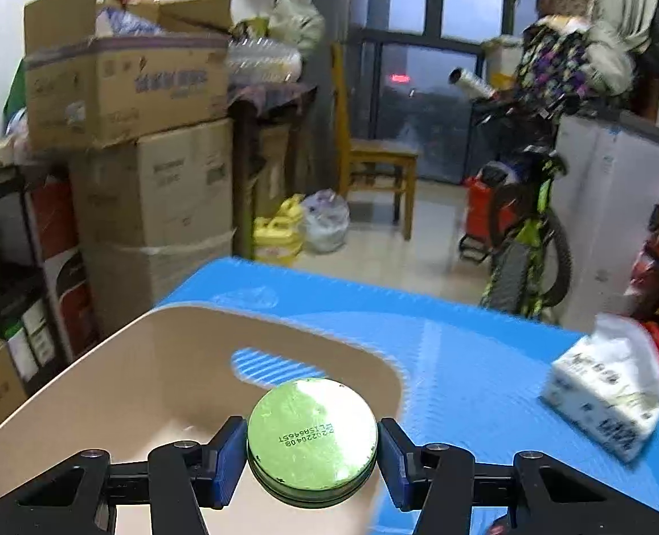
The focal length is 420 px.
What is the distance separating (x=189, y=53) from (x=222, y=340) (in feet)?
2.847

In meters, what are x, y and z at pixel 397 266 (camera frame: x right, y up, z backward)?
(0.299, 0.007, -1.859)

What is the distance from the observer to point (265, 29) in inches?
66.00

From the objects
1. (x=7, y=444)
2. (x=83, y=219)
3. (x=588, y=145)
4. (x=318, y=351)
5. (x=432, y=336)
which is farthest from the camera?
(x=588, y=145)

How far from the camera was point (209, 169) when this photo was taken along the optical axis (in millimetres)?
1112

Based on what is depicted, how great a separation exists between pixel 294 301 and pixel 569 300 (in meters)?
1.237

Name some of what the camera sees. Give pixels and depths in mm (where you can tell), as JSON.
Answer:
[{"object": "tissue pack", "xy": [606, 392], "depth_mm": 350}, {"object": "round green tin", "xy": [313, 438], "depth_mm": 116}, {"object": "bin", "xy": [134, 381], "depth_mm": 299}, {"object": "bicycle", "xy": [527, 239]}]

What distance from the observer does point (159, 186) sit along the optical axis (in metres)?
0.925

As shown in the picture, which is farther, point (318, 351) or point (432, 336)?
point (432, 336)

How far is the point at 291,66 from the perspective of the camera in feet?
4.996

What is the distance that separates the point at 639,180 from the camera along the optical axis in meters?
1.117

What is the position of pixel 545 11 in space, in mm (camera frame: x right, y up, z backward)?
(1262, 1570, -1955)

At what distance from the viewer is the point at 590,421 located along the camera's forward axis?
0.361 m

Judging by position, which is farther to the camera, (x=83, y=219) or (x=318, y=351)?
(x=83, y=219)

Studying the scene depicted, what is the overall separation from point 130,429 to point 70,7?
0.828m

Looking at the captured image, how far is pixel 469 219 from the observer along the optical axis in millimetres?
2236

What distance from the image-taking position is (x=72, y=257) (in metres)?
1.019

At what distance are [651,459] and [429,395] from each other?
27.2 cm
